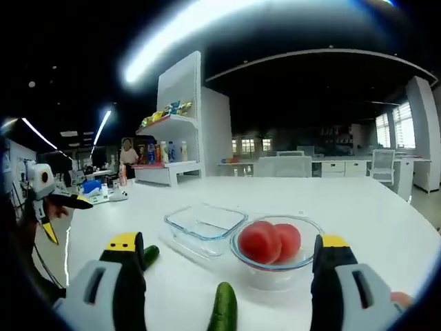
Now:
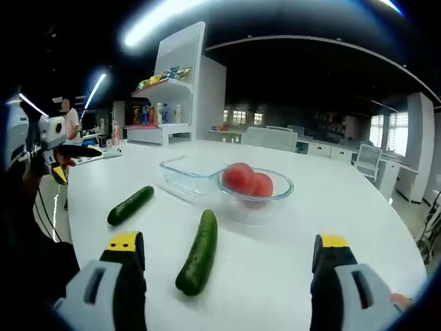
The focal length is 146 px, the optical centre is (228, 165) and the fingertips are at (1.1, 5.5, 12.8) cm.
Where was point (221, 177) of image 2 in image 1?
[237, 240]
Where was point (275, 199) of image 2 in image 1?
[303, 265]
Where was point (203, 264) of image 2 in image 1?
out of view
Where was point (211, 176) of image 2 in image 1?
[224, 236]
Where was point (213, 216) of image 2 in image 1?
[231, 290]
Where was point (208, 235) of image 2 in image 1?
[226, 318]
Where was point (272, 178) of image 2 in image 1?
[298, 227]
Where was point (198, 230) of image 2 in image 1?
[214, 310]
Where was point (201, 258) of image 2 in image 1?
out of view
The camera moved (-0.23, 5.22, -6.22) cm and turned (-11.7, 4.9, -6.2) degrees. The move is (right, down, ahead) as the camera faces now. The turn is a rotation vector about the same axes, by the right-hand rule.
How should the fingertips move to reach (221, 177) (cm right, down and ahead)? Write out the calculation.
In image 1: (237, 240)
Lens distortion: too large to triangulate
Depth ~ 28.9 cm
Right of the camera = (x - centre x) * depth / focal length = (221 - 228) * 28.9 / 146 = -1.4 cm
Down from the camera = (y - centre y) * depth / focal length = (177 - 165) * 28.9 / 146 = 2.4 cm
Offset = (right, down, depth) - fingertips = (-1.4, 2.4, 28.9) - (1.1, 5.5, 12.8) = (-2.5, -3.1, 16.1) cm
Between the fingers? no
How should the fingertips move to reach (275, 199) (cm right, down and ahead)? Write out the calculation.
In image 1: (303, 265)
Lens distortion: too large to triangulate
Depth ~ 23.7 cm
Right of the camera ~ 8.1 cm
Down from the camera ~ 5.9 cm
Offset = (right, down, depth) - fingertips = (8.1, 5.9, 23.7) - (1.1, 5.5, 12.8) = (7.0, 0.4, 10.9) cm
Between the fingers? no
